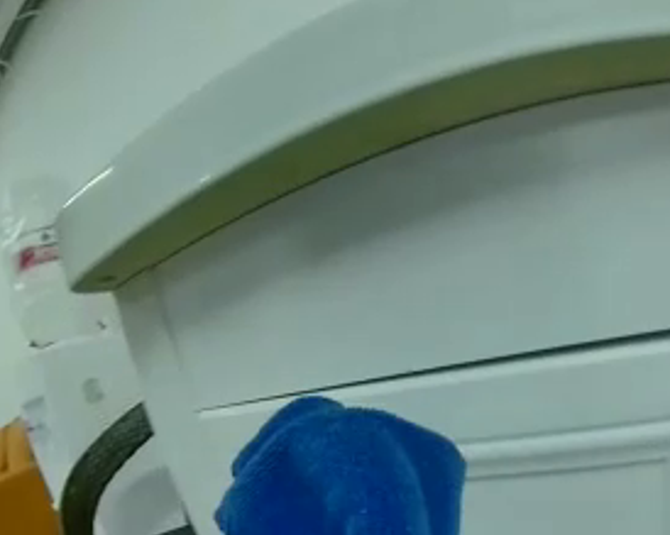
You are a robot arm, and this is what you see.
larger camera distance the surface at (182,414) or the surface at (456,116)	The surface at (182,414)
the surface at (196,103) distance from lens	16 centimeters
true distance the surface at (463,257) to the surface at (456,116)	5 centimeters
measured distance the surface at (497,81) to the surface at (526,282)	7 centimeters
